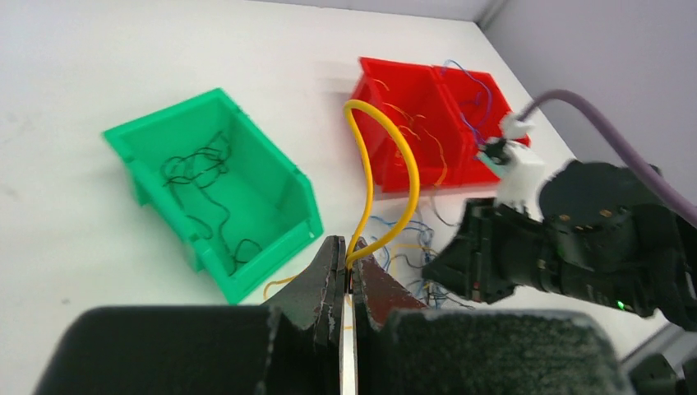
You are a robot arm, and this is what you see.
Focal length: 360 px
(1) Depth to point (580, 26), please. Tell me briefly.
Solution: Looks like 27.0 inches.
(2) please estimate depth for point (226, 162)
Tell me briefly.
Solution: It's 16.2 inches away.
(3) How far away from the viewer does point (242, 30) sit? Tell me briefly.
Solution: It's roughly 21.4 inches from the lens.
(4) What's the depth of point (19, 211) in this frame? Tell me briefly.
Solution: It's about 12.5 inches away.
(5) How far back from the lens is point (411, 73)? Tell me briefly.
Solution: It's about 20.2 inches away.
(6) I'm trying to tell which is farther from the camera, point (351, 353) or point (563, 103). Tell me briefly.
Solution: Point (563, 103) is more distant.
